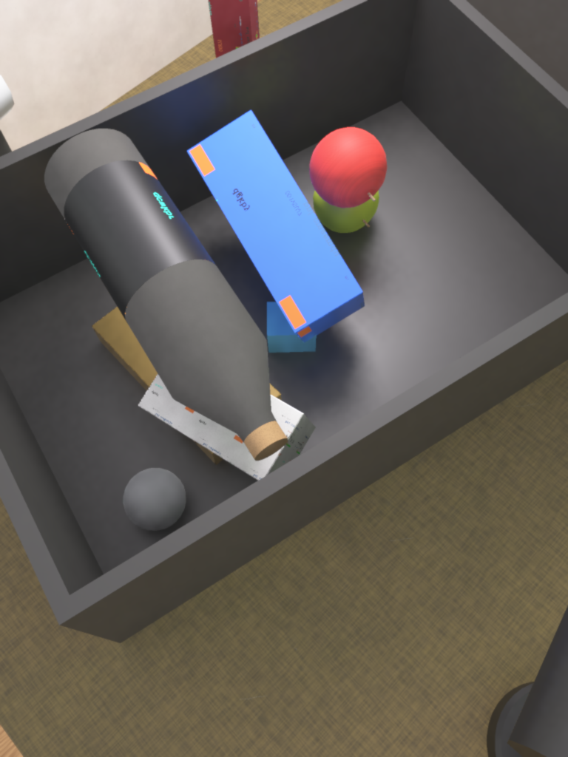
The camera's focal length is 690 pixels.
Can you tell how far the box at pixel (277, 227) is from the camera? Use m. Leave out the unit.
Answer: 0.644
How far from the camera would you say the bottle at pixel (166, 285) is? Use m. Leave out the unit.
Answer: 0.532
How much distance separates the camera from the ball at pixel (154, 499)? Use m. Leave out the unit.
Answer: 0.608
